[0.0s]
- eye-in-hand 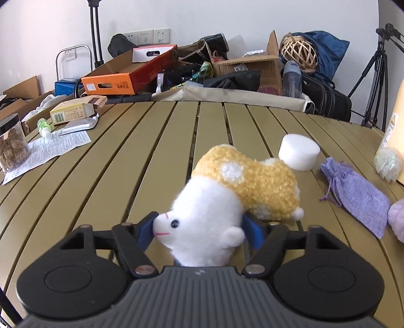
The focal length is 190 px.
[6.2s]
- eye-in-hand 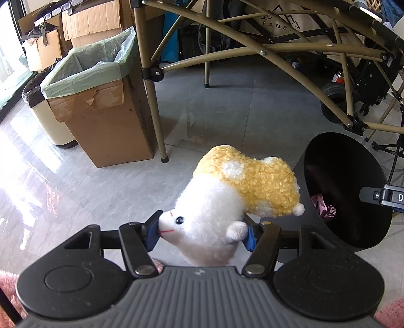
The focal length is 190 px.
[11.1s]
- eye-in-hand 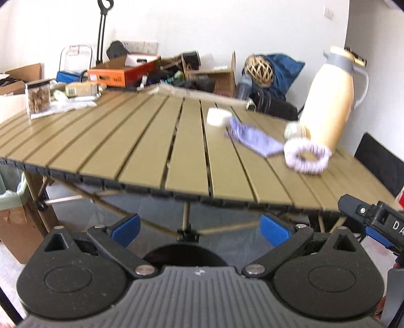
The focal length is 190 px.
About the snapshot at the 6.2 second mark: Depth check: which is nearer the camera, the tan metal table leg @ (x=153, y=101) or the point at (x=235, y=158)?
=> The closer one is the point at (x=235, y=158).
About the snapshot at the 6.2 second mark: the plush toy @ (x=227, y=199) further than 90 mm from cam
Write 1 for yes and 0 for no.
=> 1
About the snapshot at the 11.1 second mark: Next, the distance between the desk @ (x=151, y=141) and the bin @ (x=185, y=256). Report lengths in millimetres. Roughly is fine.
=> My estimate is 288 mm.
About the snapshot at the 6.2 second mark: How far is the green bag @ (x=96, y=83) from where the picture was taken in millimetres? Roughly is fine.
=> Maybe 312 mm.
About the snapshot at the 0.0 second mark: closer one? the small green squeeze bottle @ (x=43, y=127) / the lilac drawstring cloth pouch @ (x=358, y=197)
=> The nearer one is the lilac drawstring cloth pouch.
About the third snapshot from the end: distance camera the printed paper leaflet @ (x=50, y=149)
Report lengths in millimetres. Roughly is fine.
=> Depth: 284 mm.
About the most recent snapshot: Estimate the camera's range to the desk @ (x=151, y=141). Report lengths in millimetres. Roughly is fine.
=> 326 mm, roughly.
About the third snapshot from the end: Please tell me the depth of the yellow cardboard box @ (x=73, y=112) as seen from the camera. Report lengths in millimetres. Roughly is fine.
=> The depth is 376 mm.
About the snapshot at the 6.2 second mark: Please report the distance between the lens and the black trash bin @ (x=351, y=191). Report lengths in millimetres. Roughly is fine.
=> The black trash bin @ (x=351, y=191) sits about 336 mm away.
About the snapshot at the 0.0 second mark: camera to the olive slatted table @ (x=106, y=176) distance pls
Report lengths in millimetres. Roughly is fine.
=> It's about 232 mm away.
